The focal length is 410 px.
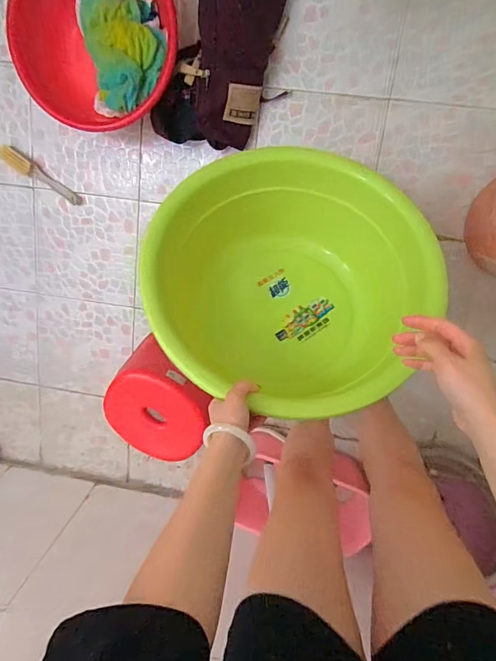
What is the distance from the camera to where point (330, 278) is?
836mm

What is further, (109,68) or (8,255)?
(8,255)

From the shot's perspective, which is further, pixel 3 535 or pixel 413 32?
pixel 3 535

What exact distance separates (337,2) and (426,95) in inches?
11.10

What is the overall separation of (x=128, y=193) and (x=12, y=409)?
0.81m

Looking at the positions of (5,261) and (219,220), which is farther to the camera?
(5,261)

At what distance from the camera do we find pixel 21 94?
99.3 cm

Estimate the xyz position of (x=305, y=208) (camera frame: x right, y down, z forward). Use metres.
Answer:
(0.111, -0.238, 0.779)

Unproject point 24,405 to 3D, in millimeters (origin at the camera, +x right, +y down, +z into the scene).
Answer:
(-724, 242, 1338)

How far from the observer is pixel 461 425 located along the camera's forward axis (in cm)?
41.3

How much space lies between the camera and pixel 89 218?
1.10 metres

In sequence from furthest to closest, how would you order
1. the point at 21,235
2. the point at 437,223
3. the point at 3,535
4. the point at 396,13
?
the point at 3,535, the point at 21,235, the point at 437,223, the point at 396,13

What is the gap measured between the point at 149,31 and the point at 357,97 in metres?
0.48

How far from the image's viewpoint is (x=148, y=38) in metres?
0.85

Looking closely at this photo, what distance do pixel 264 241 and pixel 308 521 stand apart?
50.8cm

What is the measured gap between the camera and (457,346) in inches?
17.41

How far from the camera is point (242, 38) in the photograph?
0.83m

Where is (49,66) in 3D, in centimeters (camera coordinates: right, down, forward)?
(-45.2, -60.2, 90.7)

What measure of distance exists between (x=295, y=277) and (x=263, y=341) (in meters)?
0.16

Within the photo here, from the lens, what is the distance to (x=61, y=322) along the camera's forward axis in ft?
3.99

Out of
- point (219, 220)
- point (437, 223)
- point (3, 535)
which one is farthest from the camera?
point (3, 535)

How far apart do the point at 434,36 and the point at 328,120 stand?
26.9 cm

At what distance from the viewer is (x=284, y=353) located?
808mm
